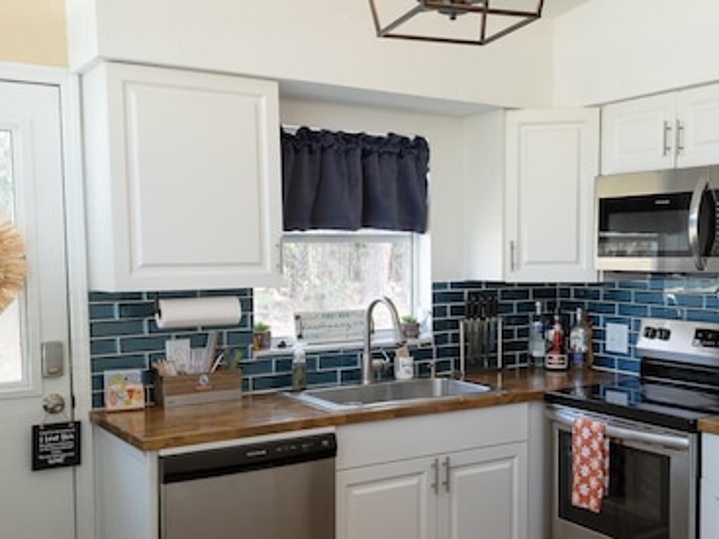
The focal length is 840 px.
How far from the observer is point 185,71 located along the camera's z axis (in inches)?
115

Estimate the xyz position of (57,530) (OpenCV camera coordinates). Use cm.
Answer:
(-105, 92, 305)

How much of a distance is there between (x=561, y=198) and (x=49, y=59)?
2.03m

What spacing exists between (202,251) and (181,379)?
482 mm

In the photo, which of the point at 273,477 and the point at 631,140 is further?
the point at 631,140

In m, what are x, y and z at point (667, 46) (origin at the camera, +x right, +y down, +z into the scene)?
(1.19, -0.87, 3.20)

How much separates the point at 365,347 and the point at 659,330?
1.26 meters

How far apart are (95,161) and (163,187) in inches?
10.6

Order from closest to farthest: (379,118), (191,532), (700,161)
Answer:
1. (191,532)
2. (700,161)
3. (379,118)

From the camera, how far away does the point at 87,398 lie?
3.09 meters

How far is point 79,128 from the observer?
3048mm

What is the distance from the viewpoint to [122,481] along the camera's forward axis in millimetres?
2842

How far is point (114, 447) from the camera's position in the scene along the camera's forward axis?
9.53 feet

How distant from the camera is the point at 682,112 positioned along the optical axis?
125 inches

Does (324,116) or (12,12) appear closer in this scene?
(12,12)

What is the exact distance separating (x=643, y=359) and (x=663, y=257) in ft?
1.99

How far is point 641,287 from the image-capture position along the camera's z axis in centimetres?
369

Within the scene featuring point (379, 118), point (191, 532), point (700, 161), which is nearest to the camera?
point (191, 532)

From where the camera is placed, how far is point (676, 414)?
277 centimetres

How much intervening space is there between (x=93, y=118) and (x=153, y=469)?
121cm

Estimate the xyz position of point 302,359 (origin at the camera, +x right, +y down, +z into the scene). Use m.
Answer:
(-0.23, 0.37, 3.46)

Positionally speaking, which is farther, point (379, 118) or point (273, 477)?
point (379, 118)

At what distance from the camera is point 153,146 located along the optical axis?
113 inches
